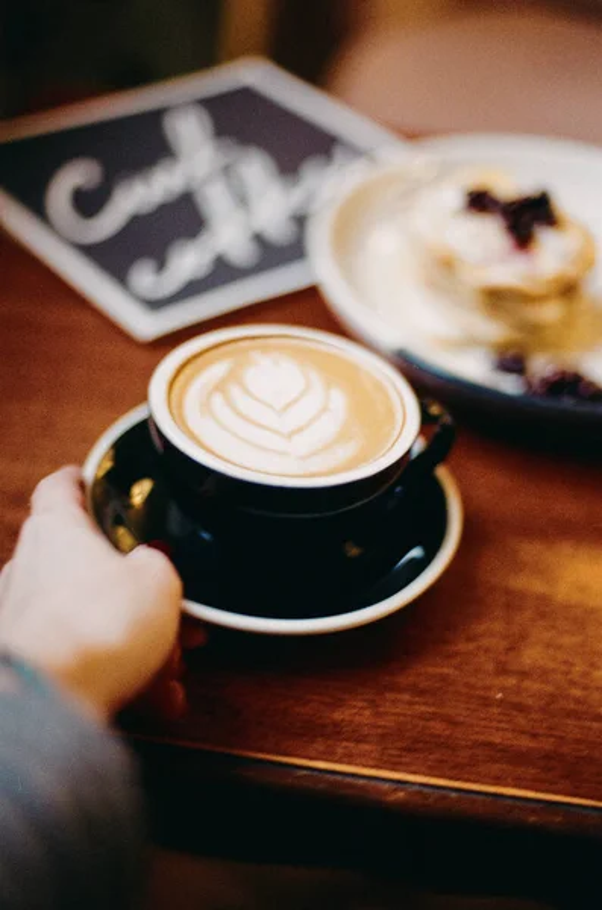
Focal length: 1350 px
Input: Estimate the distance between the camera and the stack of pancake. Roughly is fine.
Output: Around 63 centimeters.
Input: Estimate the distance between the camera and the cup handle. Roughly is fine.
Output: Around 49 centimeters.
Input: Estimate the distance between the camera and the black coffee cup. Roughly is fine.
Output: Around 46 centimeters.
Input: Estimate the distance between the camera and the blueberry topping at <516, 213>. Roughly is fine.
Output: Around 64 centimeters.
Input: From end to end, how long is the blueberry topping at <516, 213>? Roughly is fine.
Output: Roughly 4 centimeters.
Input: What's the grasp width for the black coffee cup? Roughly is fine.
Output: Maybe 10 centimeters.
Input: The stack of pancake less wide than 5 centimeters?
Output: no
